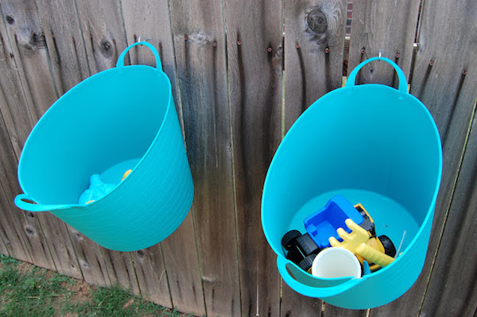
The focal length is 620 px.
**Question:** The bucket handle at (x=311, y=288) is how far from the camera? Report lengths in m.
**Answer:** Depth: 1.085 m.

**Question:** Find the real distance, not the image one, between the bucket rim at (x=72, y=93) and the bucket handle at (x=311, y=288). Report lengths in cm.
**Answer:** The distance is about 69.1 cm.

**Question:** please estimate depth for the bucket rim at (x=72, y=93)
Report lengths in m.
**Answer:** Maybe 1.384 m.

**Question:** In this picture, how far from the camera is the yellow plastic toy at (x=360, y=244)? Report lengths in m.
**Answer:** It's 1.221 m away.

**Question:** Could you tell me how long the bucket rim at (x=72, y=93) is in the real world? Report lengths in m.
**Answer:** Approximately 0.392 m.

